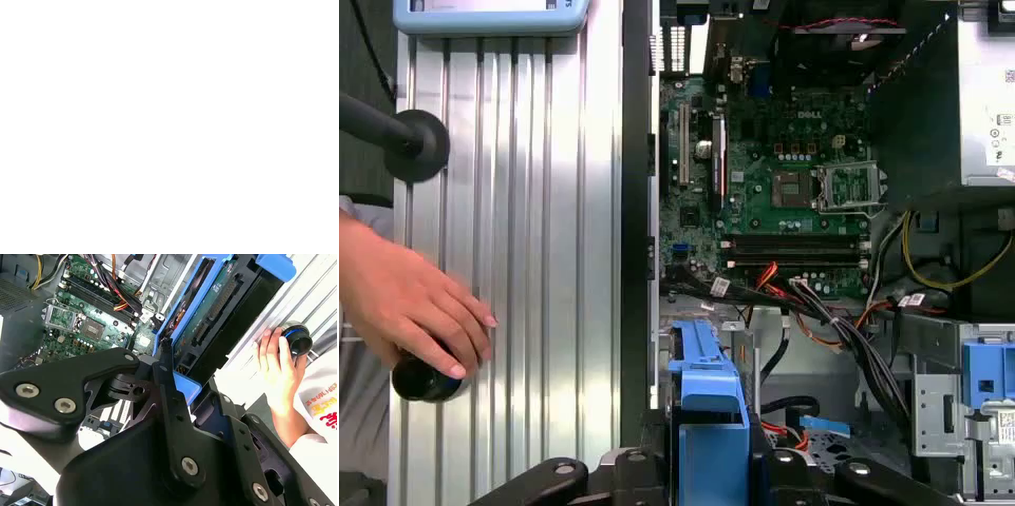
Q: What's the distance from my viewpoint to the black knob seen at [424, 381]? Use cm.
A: 41.8
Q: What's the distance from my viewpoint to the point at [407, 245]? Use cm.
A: 47.6
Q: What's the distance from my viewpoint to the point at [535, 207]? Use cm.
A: 47.6
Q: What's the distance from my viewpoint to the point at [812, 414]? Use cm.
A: 45.5
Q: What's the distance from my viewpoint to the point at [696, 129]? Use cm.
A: 45.5
